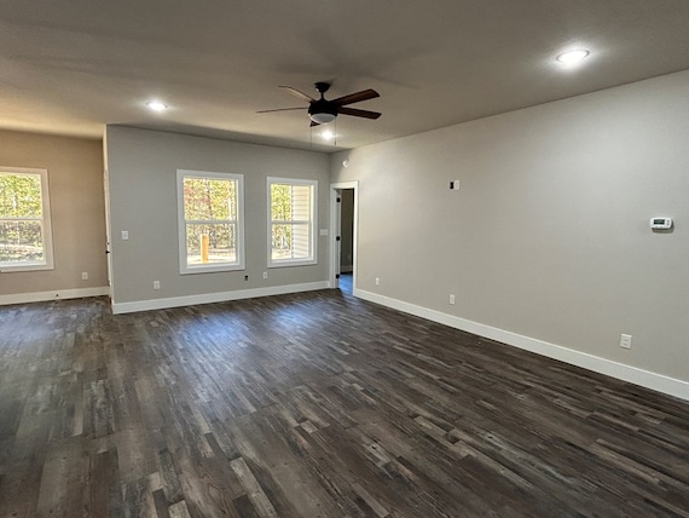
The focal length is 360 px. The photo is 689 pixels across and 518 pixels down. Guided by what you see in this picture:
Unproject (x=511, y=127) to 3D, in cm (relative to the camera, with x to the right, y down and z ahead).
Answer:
(195, -153, 408)

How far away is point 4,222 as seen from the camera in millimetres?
5862

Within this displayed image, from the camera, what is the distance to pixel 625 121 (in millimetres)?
3169

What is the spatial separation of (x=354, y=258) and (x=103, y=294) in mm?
4592

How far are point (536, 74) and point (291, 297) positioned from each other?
16.8 feet

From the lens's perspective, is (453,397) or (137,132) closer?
(453,397)

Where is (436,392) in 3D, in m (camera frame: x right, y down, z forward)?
(0.81, 1.16, 3.15)

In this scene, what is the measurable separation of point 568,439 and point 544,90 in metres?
3.02

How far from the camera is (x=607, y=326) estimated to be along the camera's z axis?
3.44 meters

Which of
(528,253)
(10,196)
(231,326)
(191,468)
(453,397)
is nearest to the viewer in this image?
(191,468)

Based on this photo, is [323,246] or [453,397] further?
[323,246]

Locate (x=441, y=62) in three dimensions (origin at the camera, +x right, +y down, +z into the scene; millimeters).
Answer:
(766, -1544, 2760)

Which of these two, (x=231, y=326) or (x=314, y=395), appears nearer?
(x=314, y=395)

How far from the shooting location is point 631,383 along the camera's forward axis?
3.28 meters

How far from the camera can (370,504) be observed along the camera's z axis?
6.39 feet

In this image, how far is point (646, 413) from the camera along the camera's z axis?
9.15 ft

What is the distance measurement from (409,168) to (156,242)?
13.4 feet

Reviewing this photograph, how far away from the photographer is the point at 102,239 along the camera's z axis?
21.7 feet

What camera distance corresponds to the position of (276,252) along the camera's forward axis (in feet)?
22.8

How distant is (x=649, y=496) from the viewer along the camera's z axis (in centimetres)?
197

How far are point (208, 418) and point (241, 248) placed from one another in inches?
158

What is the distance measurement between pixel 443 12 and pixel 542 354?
11.6ft

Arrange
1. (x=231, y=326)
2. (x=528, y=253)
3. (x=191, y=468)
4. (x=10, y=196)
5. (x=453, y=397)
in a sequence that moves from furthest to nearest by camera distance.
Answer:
(x=10, y=196) > (x=231, y=326) > (x=528, y=253) > (x=453, y=397) > (x=191, y=468)
